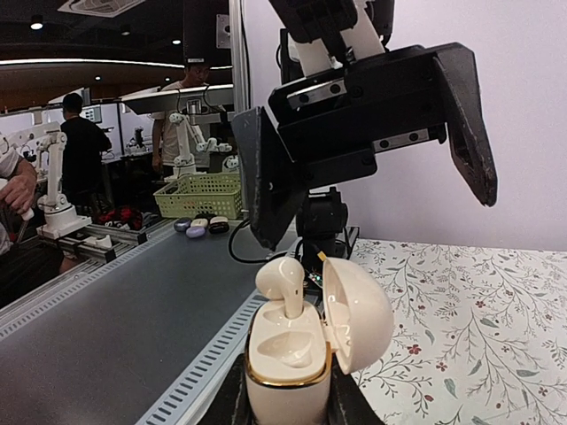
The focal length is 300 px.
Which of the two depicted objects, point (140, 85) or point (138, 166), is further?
point (140, 85)

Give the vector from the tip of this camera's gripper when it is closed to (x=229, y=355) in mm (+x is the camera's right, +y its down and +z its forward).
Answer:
(-73, 135, 263)

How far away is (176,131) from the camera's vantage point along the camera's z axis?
1.318 metres

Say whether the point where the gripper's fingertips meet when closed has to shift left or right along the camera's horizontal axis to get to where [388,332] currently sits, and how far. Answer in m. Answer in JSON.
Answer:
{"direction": "right", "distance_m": 0.026}

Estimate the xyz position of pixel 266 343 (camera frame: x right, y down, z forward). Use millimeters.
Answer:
(-5, 37, 79)

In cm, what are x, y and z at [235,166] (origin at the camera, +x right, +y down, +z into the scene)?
(-20.2, -18.3, 122.1)

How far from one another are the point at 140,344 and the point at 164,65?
5.125m

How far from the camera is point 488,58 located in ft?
1.672

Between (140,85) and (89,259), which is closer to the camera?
(89,259)

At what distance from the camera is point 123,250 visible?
684 millimetres

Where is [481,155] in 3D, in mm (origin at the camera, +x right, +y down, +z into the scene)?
(73, -20, 94)

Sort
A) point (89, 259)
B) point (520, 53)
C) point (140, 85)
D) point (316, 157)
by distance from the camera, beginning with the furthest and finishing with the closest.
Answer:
1. point (140, 85)
2. point (89, 259)
3. point (520, 53)
4. point (316, 157)

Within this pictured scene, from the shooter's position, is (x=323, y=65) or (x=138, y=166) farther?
(x=138, y=166)

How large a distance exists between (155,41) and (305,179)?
203.12 inches

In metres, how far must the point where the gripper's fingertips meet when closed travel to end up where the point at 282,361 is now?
0.025

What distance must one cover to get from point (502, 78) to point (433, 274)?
0.469 metres

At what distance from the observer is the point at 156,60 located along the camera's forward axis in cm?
430.2

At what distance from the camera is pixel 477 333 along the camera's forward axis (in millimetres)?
343

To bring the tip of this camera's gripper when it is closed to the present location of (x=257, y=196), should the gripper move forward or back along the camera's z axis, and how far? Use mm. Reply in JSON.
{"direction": "forward", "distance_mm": 39}

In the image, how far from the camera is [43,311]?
42.0 cm

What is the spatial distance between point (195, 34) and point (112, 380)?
87.4 centimetres

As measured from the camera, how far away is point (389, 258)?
0.585 meters

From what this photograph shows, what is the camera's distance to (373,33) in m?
0.149

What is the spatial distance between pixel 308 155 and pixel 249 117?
48 millimetres

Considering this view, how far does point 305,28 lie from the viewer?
0.426 feet

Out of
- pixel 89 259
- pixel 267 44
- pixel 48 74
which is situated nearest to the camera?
pixel 89 259

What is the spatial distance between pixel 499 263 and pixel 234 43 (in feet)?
2.657
